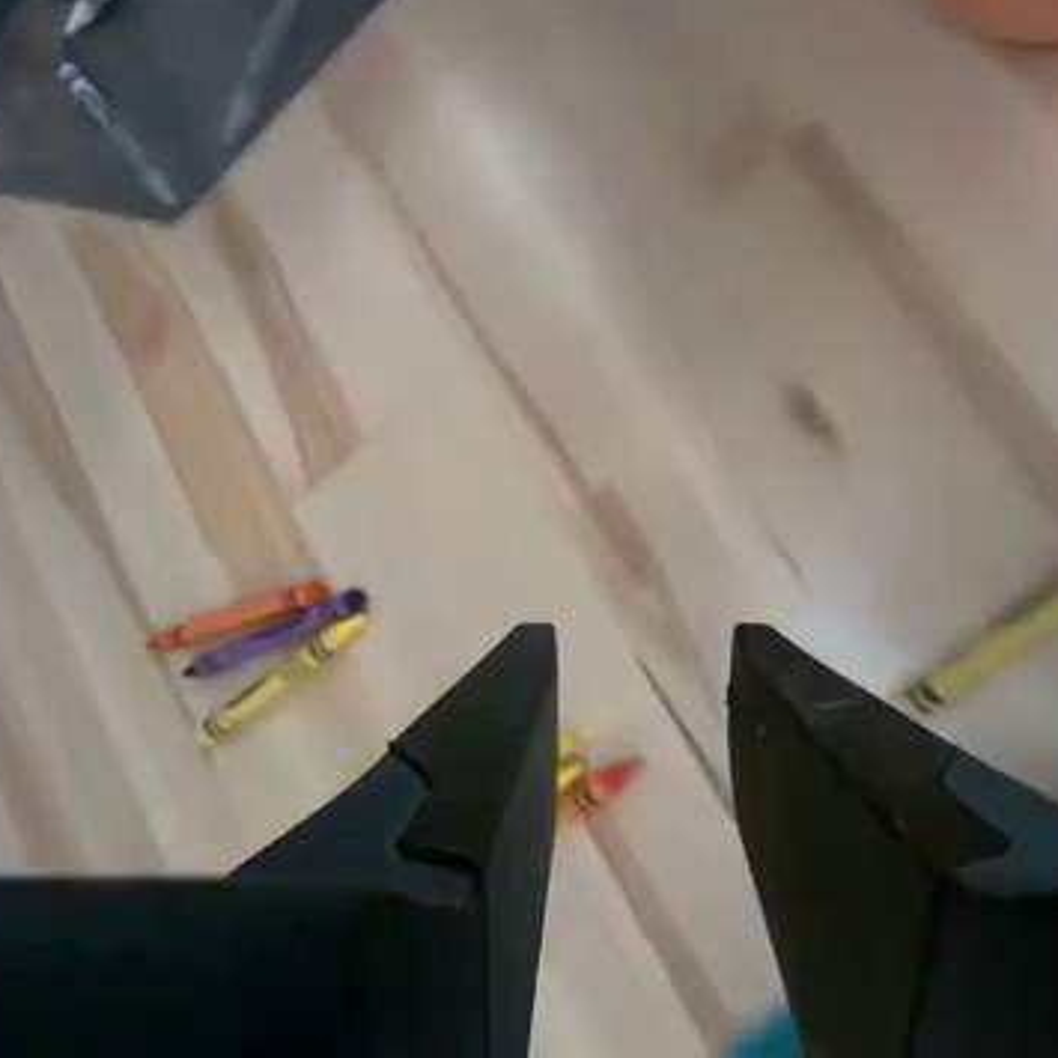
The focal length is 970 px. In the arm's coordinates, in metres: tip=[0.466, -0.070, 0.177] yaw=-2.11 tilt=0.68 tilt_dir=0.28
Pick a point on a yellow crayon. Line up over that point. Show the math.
Yellow crayon: pixel (314, 654)
Spot straight below the gripper: (935, 632)
Error right in the picture ≈ -0.207 m
Error up in the picture ≈ -0.012 m
Picture right, in the arm's axes = (cos(yaw), sin(yaw)) = (cos(-2.11), sin(-2.11)) = (-0.513, -0.858)
Picture up, in the arm's axes = (-sin(yaw), cos(yaw)) = (0.858, -0.513)
Move = error right × picture right + error up × picture up = -0.207 × (-0.513, -0.858) + (-0.012) × (0.858, -0.513) = (0.096, 0.184) m
Target = tip + move = (0.466, -0.070) + (0.096, 0.184) = (0.562, 0.114) m
Length of the move = √(0.096² + 0.184²) = 0.208 m
Lined up to begin with (within 0.02 m)? 0.208 ≥ 0.02, so no
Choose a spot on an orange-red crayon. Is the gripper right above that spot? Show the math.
Orange-red crayon: pixel (260, 609)
Spot straight below the gripper: (935, 632)
Error right in the picture ≈ -0.231 m
Error up in the picture ≈ 0.003 m
Picture right, in the arm's axes = (cos(yaw), sin(yaw)) = (cos(-2.11), sin(-2.11)) = (-0.513, -0.858)
Picture up, in the arm's axes = (-sin(yaw), cos(yaw)) = (0.858, -0.513)
Move = error right × picture right + error up × picture up = -0.231 × (-0.513, -0.858) + 0.003 × (0.858, -0.513) = (0.121, 0.197) m
Target = tip + move = (0.466, -0.070) + (0.121, 0.197) = (0.587, 0.127) m
Length of the move = √(0.121² + 0.197²) = 0.231 m
Lined up (within 0.02 m)? 0.231 ≥ 0.02, so no
